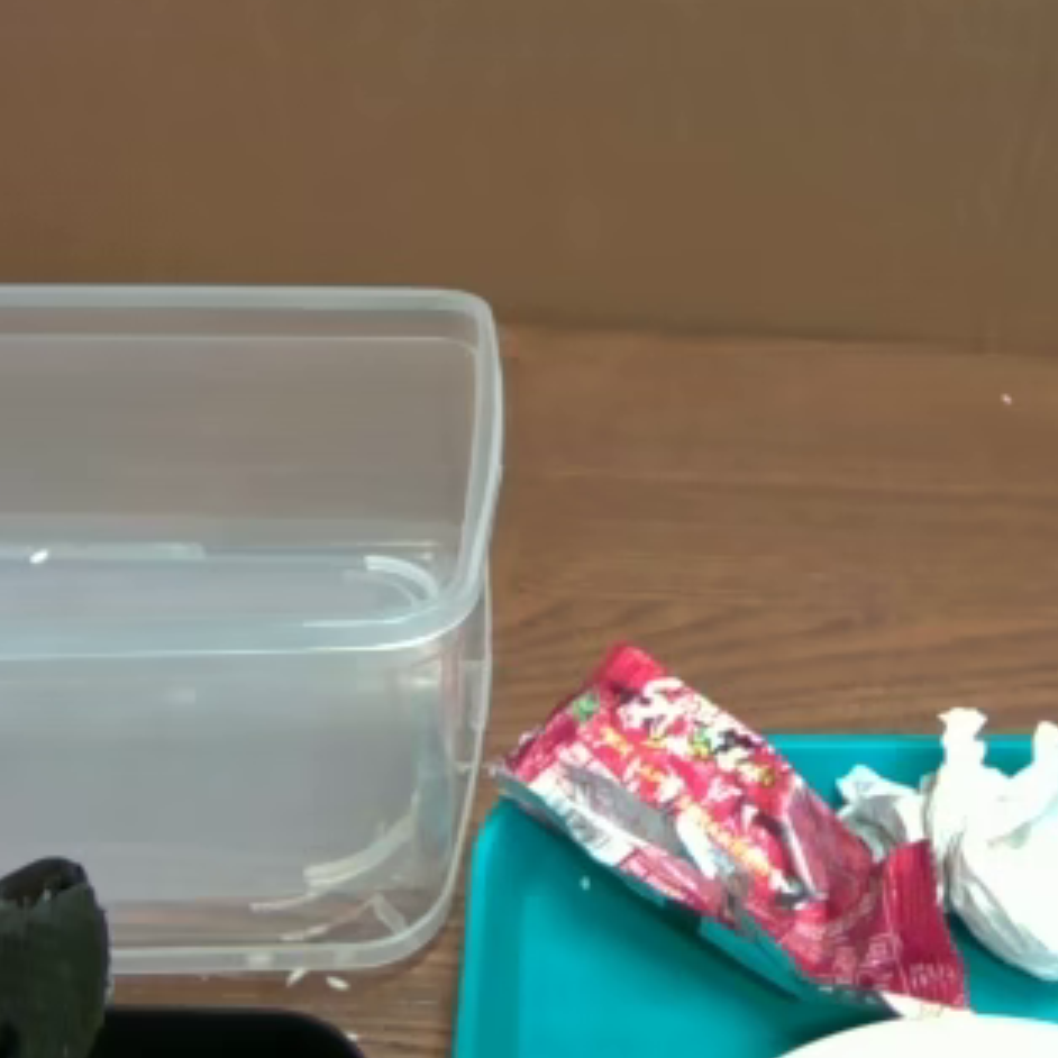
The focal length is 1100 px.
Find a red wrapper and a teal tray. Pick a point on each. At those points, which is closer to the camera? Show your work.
Red wrapper: pixel (645, 769), depth ≈ 29.7 cm
Teal tray: pixel (614, 1022), depth ≈ 26.2 cm
Compare the depths: 26.2 < 29.7
Closer to the camera: teal tray
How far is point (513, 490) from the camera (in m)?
0.470
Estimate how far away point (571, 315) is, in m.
0.621
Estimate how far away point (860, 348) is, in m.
0.608
